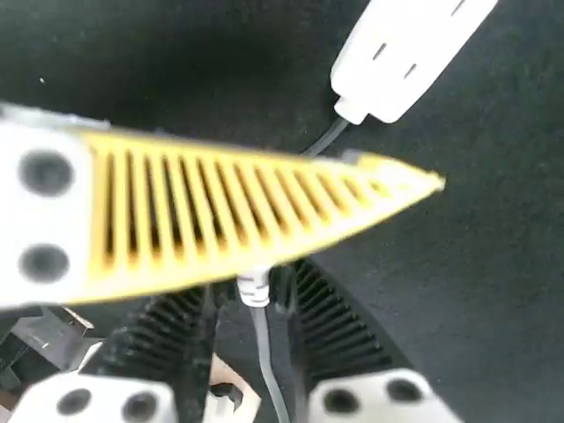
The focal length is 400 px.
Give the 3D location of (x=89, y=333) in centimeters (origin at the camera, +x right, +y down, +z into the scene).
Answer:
(-10.9, 7.3, 23.4)

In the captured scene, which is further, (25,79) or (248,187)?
(25,79)

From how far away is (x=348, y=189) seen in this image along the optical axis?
8.6 cm

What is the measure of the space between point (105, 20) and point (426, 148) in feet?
0.434

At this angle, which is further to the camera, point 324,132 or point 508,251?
point 508,251

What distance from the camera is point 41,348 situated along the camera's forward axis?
240 mm

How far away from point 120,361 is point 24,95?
130mm

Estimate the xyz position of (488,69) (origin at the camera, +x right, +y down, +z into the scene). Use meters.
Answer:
(0.078, -0.051, 0.147)

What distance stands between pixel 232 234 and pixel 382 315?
163 mm

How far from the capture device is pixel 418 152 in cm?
16.5

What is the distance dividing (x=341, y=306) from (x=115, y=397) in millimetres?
55

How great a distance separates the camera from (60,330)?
0.233 m

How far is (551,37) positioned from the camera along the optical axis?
0.141 meters

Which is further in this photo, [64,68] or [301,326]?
[64,68]

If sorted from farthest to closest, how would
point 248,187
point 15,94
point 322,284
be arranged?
point 15,94, point 322,284, point 248,187

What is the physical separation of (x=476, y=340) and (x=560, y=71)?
0.465 feet

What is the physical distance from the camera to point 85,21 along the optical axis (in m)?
0.147

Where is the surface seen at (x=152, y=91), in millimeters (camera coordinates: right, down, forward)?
(-49, -46, 159)

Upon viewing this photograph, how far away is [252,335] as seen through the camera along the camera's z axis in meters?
0.230

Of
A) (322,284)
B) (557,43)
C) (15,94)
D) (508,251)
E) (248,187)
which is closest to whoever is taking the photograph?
(248,187)

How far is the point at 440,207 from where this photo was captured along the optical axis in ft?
0.584

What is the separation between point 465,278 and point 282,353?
111 millimetres

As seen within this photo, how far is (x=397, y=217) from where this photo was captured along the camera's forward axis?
0.182 metres
